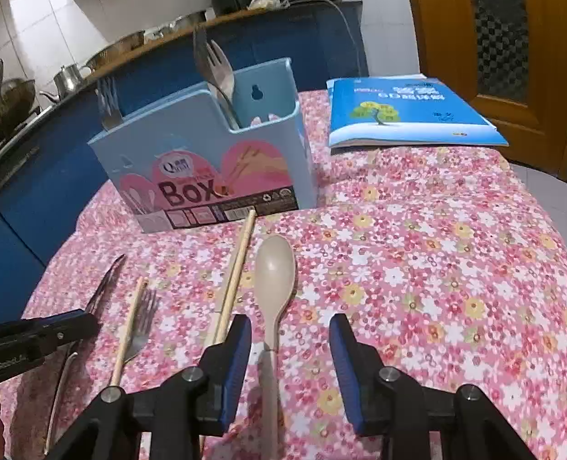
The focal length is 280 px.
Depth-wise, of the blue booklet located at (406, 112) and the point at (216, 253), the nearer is the point at (216, 253).
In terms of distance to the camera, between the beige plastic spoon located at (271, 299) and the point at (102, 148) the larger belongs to the point at (102, 148).
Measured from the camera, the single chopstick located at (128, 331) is 17.2 cm away.
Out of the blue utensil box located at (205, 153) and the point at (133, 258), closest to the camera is the blue utensil box located at (205, 153).
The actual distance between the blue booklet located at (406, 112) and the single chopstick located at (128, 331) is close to 36.0 cm.
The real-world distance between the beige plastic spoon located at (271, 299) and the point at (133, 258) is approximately 15.6 cm.
